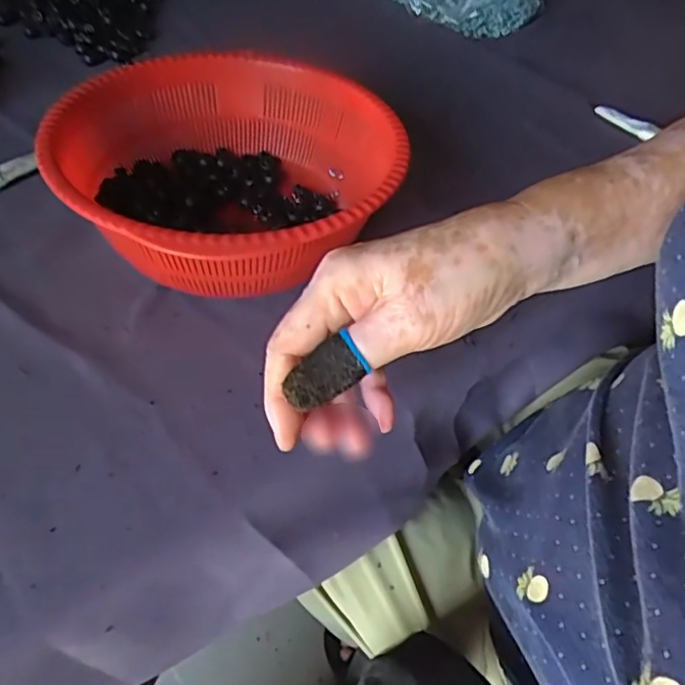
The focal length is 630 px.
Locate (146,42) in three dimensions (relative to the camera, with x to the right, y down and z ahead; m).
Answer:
(-0.209, -0.320, 0.670)

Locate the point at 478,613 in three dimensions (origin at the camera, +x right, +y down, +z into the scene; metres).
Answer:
(0.087, 0.173, 0.402)

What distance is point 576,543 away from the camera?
29.8 centimetres

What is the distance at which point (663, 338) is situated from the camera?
25.5 cm

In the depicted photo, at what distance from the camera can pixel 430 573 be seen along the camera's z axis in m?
0.432

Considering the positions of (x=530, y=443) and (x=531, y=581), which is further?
(x=530, y=443)

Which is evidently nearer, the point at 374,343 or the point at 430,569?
the point at 374,343

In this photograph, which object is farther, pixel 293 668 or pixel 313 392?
pixel 293 668

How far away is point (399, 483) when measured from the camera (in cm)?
43.1

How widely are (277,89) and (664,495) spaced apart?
0.432m

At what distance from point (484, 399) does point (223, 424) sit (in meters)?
0.228

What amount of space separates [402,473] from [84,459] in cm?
20.4

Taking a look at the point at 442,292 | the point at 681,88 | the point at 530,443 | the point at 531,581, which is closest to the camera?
the point at 442,292

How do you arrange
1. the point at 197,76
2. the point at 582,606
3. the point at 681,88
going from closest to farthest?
1. the point at 582,606
2. the point at 197,76
3. the point at 681,88

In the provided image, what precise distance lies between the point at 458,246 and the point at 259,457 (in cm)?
17.1

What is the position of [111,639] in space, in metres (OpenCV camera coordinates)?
(-0.115, 0.148, 0.313)

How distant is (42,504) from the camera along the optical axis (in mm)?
328

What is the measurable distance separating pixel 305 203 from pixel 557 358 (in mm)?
247

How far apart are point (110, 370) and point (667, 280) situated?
310 millimetres

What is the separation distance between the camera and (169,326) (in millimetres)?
412

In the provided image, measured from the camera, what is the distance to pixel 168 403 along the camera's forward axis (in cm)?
37.6

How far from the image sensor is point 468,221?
26.0cm

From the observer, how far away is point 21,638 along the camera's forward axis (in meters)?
0.283
